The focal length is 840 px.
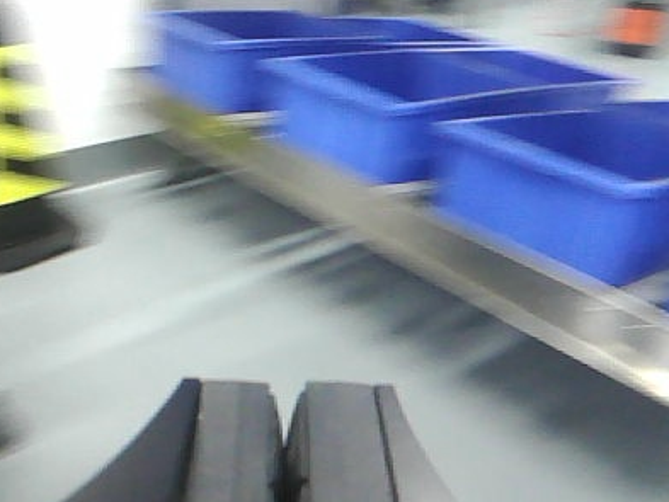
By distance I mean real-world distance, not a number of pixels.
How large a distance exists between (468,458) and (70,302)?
92.0 cm

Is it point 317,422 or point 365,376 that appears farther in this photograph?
point 365,376

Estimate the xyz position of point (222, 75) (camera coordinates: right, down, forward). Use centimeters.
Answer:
(-25.8, -40.4, 192.0)

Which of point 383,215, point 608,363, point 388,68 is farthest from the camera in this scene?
point 388,68

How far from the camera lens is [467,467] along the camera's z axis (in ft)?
4.757

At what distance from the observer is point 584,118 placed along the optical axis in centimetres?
161.5

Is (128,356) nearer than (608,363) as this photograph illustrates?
No

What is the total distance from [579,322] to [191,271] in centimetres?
101.5

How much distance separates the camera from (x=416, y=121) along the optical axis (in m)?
1.517

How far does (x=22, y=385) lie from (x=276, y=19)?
1.185 m

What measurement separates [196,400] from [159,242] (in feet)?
6.757

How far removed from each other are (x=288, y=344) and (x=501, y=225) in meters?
0.566

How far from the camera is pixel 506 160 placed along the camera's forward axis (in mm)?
1317

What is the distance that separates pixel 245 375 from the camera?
162.3 centimetres

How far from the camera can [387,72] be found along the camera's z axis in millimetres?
1968

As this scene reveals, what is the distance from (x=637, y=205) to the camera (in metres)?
1.179

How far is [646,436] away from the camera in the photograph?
1.577 meters

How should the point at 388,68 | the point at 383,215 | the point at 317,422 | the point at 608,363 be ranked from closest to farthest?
the point at 317,422
the point at 608,363
the point at 383,215
the point at 388,68

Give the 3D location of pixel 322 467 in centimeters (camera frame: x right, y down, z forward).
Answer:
(-0.1, 2.5, 9.8)

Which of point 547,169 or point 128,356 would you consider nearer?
point 547,169

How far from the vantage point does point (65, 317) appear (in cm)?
176.0

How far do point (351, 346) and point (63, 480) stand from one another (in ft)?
2.172

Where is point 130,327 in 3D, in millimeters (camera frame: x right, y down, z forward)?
(-431, 162, 1742)
